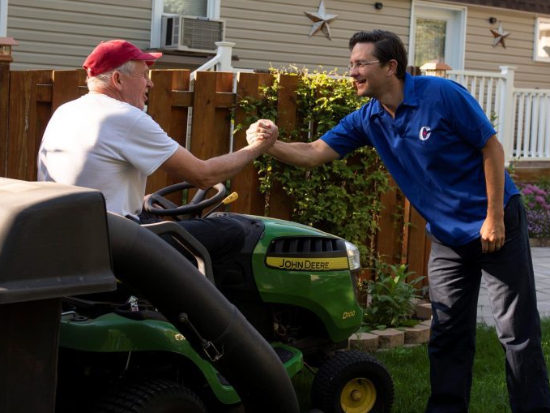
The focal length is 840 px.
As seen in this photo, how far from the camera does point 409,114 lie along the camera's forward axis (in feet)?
13.1

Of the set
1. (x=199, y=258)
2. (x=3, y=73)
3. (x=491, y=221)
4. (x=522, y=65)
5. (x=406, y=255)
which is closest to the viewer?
(x=199, y=258)

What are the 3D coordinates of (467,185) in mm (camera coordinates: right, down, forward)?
(900, -98, 3922)

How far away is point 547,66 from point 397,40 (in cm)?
1456

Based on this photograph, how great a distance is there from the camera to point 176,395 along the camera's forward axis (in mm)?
2860

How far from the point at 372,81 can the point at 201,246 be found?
4.70ft

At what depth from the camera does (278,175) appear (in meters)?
5.76

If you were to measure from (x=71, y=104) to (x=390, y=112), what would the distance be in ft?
5.03

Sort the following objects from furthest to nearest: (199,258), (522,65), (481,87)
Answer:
(522,65) > (481,87) > (199,258)

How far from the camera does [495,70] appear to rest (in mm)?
16668

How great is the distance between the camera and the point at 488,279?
3965 millimetres

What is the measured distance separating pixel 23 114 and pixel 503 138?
374 inches

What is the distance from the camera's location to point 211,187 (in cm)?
372

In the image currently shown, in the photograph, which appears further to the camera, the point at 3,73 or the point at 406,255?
the point at 406,255

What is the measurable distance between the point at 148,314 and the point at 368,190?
3.28 meters

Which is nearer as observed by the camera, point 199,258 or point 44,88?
point 199,258

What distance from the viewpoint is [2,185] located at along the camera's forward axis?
2175 millimetres

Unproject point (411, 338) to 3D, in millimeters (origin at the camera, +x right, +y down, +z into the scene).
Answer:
(954, 926, 5902)

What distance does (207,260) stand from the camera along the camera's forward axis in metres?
3.03

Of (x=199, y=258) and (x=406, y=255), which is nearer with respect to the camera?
(x=199, y=258)

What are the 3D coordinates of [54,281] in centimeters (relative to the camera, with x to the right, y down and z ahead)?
(-50, 17, 193)

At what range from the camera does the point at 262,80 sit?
5.76m

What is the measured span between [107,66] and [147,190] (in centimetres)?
200
